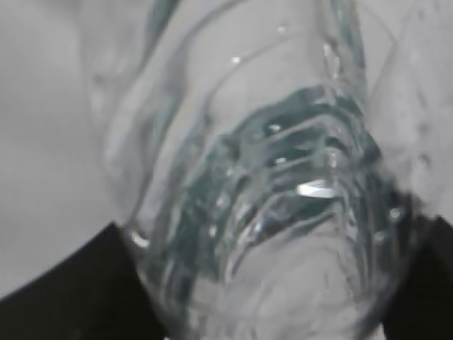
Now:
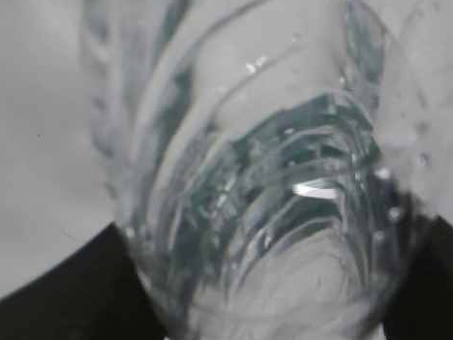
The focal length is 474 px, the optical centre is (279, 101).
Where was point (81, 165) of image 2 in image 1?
[100, 198]
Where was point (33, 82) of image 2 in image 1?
[40, 125]
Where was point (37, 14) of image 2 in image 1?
[34, 59]
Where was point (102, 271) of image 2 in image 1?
on the gripper
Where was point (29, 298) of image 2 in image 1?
on the gripper
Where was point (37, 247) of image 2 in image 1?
hidden
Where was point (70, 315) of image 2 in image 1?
on the gripper
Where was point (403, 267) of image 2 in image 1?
on the gripper
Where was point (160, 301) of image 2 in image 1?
on the gripper
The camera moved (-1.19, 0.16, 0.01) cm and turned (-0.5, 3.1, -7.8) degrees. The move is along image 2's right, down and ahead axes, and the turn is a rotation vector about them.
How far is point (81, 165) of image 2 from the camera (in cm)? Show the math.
Same point in image 1: (100, 198)
Lens distortion: small
With the camera's turn undone = (100, 198) rotated by (0.5, -3.1, 7.8) degrees = (59, 168)
Parallax in x = 59 - 81 = -22 px
Pixels from centre = 59 - 279 = -220 px
Depth = (focal length * move right - pixels from centre * move ahead) / parallax = (474 * (-1.19) - (-220) * 0.01) / (-22) = (-564.06 - (-2.2)) / (-22) = -561.86 / (-22) = 25.5 cm
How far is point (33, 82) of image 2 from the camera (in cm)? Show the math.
Same point in image 1: (40, 125)
Lens distortion: small
With the camera's turn undone = (40, 125) rotated by (0.5, -3.1, 7.8) degrees = (6, 86)
Parallax in x = 6 - 33 = -27 px
Pixels from centre = 6 - 279 = -273 px
Depth = (focal length * move right - pixels from centre * move ahead) / parallax = (474 * (-1.19) - (-273) * 0.01) / (-27) = (-564.06 - (-2.73)) / (-27) = -561.33 / (-27) = 20.8 cm
